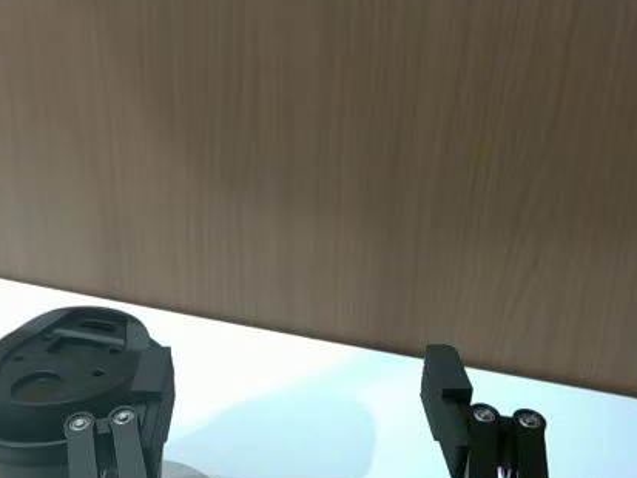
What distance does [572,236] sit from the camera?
400mm

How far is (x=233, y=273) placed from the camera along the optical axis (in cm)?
47.5

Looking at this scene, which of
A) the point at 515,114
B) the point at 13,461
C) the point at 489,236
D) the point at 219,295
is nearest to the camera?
the point at 13,461

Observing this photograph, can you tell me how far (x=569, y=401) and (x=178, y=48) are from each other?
35.9 cm

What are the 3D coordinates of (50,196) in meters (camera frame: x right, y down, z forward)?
(-0.225, -0.036, 0.489)

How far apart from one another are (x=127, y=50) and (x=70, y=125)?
8.3 cm

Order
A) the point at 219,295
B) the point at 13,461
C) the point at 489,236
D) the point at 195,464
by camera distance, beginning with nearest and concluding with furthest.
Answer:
1. the point at 13,461
2. the point at 195,464
3. the point at 489,236
4. the point at 219,295

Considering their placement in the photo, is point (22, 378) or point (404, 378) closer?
point (22, 378)

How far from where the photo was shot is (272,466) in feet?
1.148

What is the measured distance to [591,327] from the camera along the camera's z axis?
0.420 m

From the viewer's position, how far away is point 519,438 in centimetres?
14.7

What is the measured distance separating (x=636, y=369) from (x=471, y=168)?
0.576 feet

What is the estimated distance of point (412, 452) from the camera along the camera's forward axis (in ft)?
1.213

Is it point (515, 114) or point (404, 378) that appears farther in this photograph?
point (404, 378)

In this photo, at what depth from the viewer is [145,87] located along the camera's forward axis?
0.430m

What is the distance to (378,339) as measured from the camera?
0.467 m

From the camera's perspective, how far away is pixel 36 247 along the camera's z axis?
51.5 centimetres

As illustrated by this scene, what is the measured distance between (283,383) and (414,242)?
0.436 ft

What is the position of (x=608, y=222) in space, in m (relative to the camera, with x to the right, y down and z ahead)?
(0.178, -0.010, 0.391)

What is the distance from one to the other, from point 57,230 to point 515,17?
0.385 metres

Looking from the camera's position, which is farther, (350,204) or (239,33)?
(350,204)

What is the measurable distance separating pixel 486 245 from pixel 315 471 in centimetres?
18.4

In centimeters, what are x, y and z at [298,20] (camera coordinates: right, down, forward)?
(-1.3, -14.0, 38.7)
